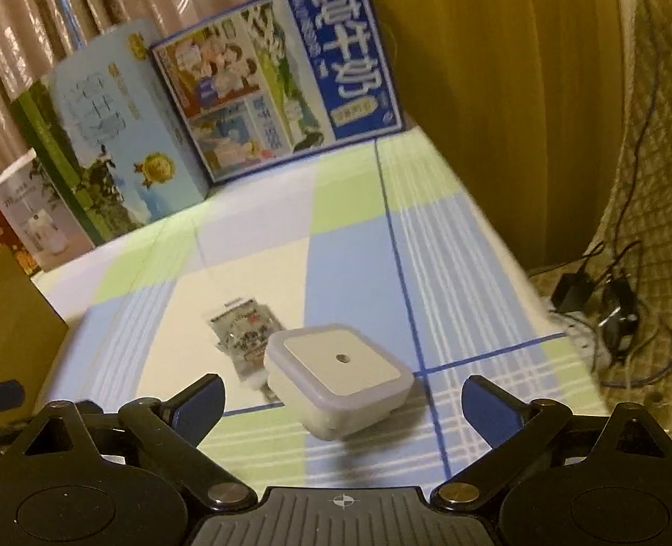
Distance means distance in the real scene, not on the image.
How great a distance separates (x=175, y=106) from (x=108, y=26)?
1.04 metres

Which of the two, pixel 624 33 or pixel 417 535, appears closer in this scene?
pixel 417 535

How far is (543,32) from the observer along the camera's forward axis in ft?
1.62

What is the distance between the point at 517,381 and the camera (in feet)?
0.66

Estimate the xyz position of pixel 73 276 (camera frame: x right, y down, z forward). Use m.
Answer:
(-0.392, 0.002, 0.496)

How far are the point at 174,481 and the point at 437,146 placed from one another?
24.90 inches

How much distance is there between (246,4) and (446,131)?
367 millimetres

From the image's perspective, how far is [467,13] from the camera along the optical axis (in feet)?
1.56

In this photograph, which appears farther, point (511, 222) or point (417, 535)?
point (511, 222)

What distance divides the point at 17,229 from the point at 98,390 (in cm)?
40.0

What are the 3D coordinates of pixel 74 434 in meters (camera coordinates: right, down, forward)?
(-0.055, 0.033, 0.064)

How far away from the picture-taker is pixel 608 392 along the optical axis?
0.46 meters

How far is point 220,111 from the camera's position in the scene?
470 mm

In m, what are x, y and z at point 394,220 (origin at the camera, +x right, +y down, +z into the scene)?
(0.052, -0.047, 0.349)

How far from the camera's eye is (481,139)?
608 mm

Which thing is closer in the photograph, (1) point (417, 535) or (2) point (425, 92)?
(1) point (417, 535)

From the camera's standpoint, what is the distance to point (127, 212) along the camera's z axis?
50.7 cm

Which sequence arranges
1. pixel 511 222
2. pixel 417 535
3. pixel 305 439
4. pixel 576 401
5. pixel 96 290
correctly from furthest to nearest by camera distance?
pixel 511 222 > pixel 96 290 > pixel 305 439 > pixel 576 401 > pixel 417 535

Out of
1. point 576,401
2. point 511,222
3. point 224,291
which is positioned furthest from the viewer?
point 511,222

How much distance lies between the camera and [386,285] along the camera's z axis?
0.954 ft

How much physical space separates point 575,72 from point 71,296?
0.88 metres

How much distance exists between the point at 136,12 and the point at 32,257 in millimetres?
1033

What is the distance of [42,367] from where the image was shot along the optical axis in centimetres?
33.3
